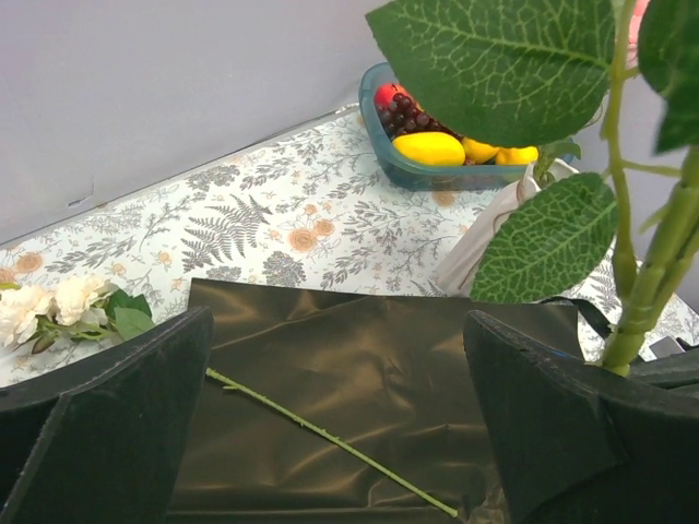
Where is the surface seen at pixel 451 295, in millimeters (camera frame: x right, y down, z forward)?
(162, 43, 628)

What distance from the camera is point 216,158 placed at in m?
0.689

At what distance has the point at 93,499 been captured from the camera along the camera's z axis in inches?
3.15

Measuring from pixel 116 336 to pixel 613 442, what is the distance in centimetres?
54.4

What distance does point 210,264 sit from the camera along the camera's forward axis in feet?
1.923

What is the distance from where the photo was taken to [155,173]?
2.077ft

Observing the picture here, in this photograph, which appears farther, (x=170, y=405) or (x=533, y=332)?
(x=533, y=332)

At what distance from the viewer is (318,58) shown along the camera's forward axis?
2.191ft

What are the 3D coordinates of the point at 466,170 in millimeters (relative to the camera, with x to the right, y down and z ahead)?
(195, -147, 662)

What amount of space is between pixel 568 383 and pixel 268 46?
2.032 ft

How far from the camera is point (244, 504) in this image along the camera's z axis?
0.454m

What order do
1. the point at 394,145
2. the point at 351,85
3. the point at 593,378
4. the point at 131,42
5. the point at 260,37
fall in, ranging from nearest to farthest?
the point at 593,378, the point at 131,42, the point at 260,37, the point at 394,145, the point at 351,85

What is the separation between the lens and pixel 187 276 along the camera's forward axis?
570 millimetres

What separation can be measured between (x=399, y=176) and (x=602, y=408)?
0.663 m

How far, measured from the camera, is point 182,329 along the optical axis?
0.405ft

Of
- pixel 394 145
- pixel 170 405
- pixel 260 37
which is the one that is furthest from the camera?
pixel 394 145

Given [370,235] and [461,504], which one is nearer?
[461,504]

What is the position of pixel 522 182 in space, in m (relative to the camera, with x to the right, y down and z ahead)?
(0.196, -0.090, 0.460)

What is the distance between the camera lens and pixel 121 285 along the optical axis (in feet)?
1.791

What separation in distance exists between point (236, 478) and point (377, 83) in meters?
0.631

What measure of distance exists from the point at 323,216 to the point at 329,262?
8.1 centimetres

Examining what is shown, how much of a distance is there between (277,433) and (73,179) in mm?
417

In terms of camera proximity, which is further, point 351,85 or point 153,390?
point 351,85
